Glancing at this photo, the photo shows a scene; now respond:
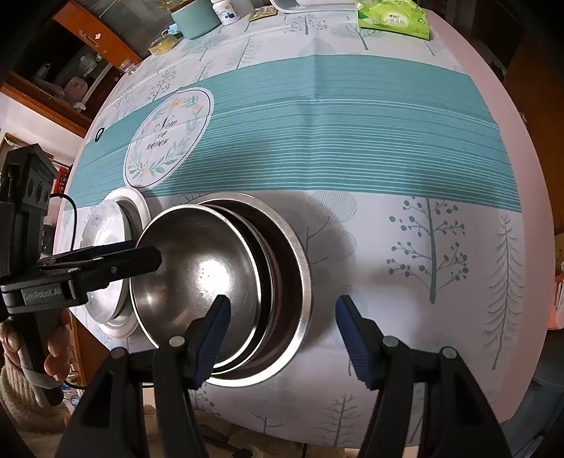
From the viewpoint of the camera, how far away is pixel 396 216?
0.545ft

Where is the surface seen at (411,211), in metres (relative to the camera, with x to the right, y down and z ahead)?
(0.113, -0.027, 0.162)

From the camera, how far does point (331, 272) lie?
0.174 m

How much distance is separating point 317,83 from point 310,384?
327 millimetres

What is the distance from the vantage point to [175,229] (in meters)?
0.144

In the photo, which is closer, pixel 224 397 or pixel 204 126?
pixel 224 397

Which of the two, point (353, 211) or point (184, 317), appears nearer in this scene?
point (184, 317)

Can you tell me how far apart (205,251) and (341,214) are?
0.115 meters

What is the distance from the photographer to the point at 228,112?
0.780 ft

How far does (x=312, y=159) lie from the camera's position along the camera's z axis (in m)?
0.195

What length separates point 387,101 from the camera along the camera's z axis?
183 mm

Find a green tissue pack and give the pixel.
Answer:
[394, 17]

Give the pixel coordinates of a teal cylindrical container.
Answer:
[196,19]

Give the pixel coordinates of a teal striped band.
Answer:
(317, 140)

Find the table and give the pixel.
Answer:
(458, 116)

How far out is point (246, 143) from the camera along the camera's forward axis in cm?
22.0

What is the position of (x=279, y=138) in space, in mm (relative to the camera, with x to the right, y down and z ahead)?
(-3, -110, 209)

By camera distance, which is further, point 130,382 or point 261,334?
point 261,334

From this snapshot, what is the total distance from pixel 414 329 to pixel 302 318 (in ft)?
0.342

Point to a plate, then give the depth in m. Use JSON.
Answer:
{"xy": [112, 225], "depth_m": 0.246}

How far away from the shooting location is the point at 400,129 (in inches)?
6.89

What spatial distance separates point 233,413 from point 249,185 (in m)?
0.243
